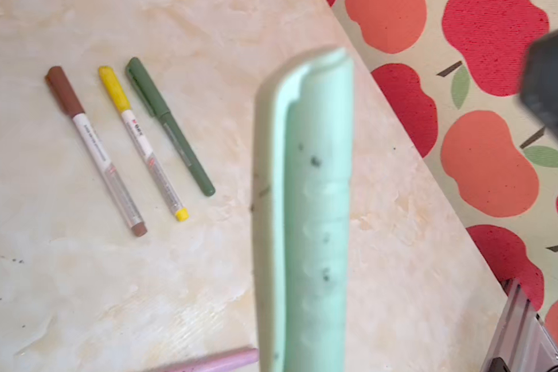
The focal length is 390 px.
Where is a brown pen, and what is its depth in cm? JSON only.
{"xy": [55, 77], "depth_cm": 29.9}
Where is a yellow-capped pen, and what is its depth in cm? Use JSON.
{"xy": [109, 77], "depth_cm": 32.9}
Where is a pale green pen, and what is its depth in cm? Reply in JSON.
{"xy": [304, 101], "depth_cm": 5.7}
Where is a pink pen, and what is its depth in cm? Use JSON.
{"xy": [201, 369], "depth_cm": 27.3}
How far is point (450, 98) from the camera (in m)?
0.686
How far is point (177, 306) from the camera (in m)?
0.293
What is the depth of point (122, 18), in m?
0.380
